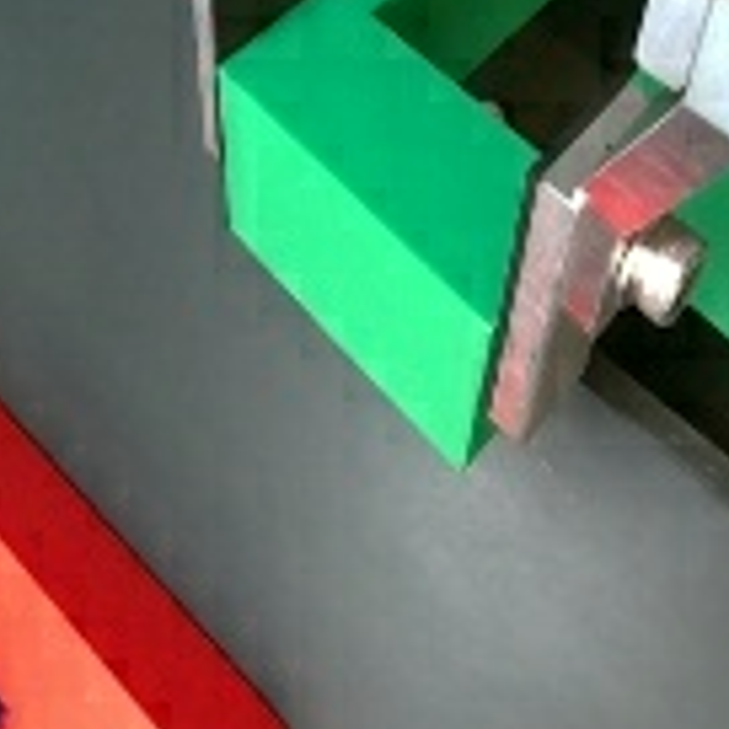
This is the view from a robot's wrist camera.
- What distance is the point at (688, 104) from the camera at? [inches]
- That's 4.3 inches.
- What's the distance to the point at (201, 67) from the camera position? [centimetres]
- It's roughly 16.7 centimetres from the lens.
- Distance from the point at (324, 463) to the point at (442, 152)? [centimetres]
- About 12.9 centimetres, straight-line.
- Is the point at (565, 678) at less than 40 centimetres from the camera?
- Yep.
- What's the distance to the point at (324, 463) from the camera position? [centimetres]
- It's 26.8 centimetres away.
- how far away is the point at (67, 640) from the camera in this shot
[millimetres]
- 236 millimetres or so.
